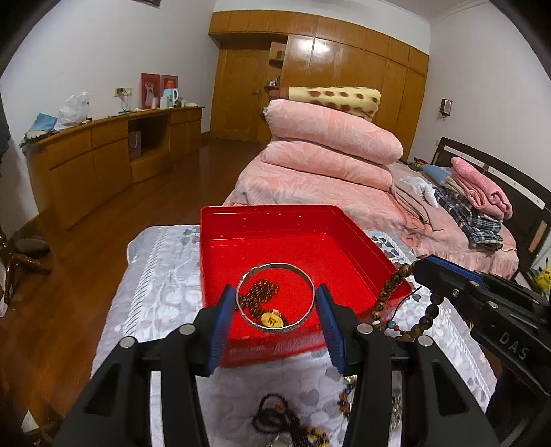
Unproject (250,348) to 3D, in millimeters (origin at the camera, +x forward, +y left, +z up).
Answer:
(166, 22, -100)

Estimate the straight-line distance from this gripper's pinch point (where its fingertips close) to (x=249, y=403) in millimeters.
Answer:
135

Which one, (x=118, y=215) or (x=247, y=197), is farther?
(x=118, y=215)

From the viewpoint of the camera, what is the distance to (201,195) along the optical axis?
1.578 m

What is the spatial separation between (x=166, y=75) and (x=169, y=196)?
5.935ft

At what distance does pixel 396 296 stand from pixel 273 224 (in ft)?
0.776

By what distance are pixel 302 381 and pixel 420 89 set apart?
3.972 metres

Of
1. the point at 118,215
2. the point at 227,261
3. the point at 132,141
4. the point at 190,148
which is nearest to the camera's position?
the point at 227,261

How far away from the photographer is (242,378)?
17.8cm

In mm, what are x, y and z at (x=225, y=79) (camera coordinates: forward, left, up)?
(2980, 900, 2787)

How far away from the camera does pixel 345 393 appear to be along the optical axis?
0.168m

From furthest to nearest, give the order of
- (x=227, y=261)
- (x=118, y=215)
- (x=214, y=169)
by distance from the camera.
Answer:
(x=214, y=169)
(x=118, y=215)
(x=227, y=261)

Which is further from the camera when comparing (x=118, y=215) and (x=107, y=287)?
(x=118, y=215)

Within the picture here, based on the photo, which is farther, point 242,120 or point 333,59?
point 242,120

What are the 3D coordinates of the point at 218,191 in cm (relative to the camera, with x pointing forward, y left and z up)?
(168.1, 47.3, 35.9)

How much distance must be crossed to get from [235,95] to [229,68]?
559 millimetres

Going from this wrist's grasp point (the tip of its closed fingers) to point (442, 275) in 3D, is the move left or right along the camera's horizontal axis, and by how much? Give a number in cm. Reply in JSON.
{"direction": "right", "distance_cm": 10.7}

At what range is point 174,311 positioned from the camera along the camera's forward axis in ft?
0.750

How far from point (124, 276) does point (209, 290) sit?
0.458 ft

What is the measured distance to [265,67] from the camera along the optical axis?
9.080ft

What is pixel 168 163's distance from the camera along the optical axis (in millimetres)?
1838

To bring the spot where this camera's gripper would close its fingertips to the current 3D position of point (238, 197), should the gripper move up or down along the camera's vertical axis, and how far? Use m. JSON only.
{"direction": "up", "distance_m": 0.175}

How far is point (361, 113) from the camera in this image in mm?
825

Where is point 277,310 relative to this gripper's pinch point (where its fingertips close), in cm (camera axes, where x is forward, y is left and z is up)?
(12.7, -0.2, -6.2)

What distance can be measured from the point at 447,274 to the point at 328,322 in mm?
88

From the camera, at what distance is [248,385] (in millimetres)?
173

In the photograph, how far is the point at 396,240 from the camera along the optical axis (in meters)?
0.456
